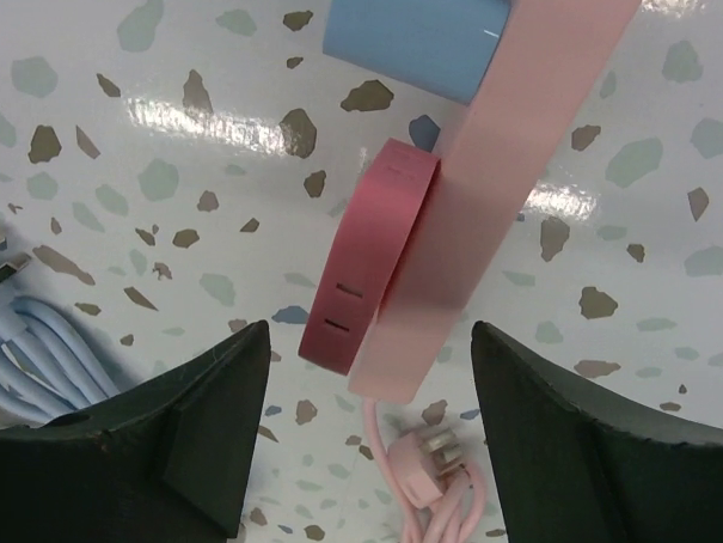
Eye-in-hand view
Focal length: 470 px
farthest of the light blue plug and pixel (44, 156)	Pixel (44, 156).
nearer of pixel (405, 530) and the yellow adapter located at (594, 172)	Not visible.
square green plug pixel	Not in frame.
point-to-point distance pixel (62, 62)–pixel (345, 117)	11.1 centimeters.
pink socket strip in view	Yes.
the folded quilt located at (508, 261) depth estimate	No folded quilt visible.
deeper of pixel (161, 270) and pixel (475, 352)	Pixel (161, 270).
